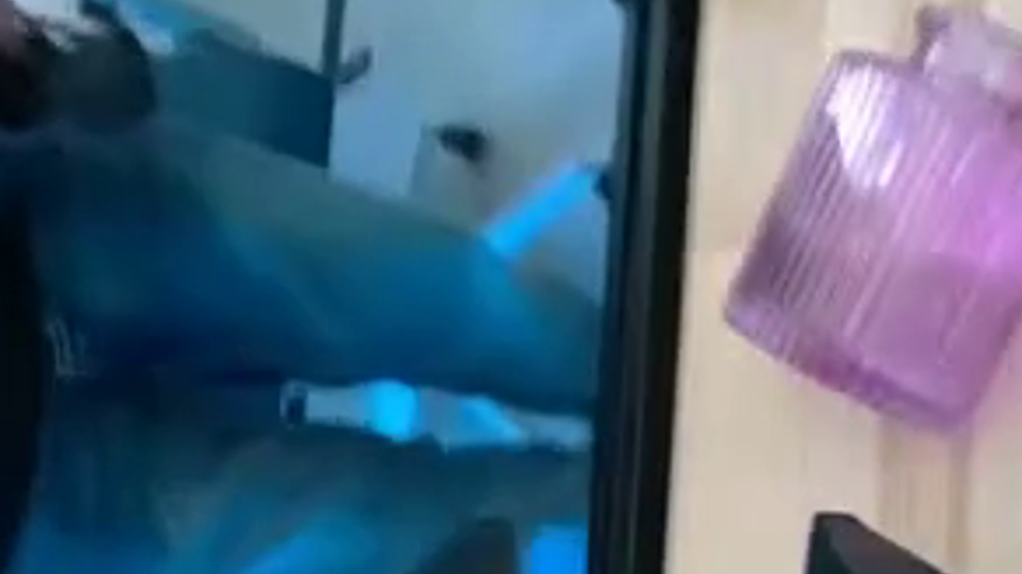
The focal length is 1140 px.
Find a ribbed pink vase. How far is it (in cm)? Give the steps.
Pixel: (936, 169)
Edge pixels: (830, 386), (1007, 32)
Size in the image = sqrt((1007 - 830)**2 + (386 - 32)**2) = 396 px
Real size ~ 9.1 cm
Distance = focal length * real size / size in the image = 1140 * 9.1 / 396 = 26.2 cm
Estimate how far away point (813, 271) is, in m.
0.26
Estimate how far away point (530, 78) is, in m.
1.62
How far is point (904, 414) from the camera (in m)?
0.26
